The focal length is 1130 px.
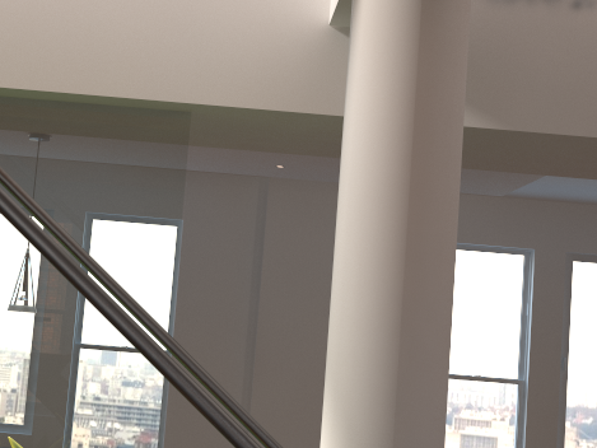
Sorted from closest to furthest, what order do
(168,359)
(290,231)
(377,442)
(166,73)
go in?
(168,359)
(377,442)
(166,73)
(290,231)

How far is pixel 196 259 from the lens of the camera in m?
8.46

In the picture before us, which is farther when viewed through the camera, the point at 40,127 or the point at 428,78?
the point at 40,127

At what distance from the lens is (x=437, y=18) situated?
9.91 feet

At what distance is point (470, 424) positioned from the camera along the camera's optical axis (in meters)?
8.58

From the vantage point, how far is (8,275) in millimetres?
3818

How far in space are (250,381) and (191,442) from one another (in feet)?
2.04

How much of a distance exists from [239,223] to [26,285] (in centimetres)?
472

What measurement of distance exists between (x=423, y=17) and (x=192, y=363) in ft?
3.88

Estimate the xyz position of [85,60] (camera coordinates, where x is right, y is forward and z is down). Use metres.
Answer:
(-0.72, 3.76, -0.55)

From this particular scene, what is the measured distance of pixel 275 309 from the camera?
27.4 feet

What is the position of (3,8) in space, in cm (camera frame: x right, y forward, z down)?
(-100, 376, -73)

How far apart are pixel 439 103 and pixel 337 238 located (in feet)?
1.48

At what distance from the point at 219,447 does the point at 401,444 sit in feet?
18.4

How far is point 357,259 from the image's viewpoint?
9.79 feet

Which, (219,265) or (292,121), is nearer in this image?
(292,121)

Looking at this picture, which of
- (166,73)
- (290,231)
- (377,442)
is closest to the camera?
(377,442)

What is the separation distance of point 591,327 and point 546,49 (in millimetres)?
5212

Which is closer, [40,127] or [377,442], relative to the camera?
[377,442]

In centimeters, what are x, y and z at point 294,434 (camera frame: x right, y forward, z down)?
(-3, 826, 153)

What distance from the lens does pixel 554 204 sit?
28.6ft

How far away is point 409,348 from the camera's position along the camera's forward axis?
293cm

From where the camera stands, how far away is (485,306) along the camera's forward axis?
28.6ft
